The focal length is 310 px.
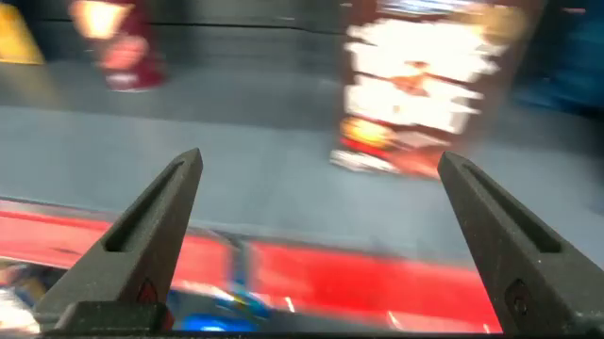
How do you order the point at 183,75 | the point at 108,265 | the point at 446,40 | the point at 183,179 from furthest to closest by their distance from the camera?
the point at 183,75 → the point at 446,40 → the point at 183,179 → the point at 108,265

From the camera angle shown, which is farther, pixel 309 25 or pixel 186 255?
pixel 309 25

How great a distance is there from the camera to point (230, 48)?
17.53 inches

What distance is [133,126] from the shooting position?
323 mm

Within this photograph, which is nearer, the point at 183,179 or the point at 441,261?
the point at 183,179

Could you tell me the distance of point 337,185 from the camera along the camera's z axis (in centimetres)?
25.2

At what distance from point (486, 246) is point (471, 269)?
120 millimetres

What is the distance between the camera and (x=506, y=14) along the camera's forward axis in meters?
0.17

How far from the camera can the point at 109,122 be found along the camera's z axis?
32.6 centimetres

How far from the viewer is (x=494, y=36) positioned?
0.18m

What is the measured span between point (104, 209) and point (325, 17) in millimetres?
345

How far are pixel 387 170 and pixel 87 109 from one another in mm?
333

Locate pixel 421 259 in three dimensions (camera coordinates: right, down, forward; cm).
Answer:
(7.8, 5.8, 19.8)

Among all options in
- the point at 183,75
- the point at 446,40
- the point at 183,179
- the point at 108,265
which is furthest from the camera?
the point at 183,75

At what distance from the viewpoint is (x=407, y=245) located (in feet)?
0.67

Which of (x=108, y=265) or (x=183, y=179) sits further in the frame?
(x=183, y=179)

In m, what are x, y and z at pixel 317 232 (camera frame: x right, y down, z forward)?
(0.012, 0.044, 0.217)

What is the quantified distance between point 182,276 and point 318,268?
0.10 m

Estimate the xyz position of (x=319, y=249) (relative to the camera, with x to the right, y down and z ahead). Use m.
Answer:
(0.013, 0.054, 0.209)

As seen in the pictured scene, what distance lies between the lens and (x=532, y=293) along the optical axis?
0.238 ft

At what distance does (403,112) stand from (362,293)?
129mm

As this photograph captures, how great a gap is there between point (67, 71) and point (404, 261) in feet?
1.62

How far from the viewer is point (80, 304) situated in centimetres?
6.0
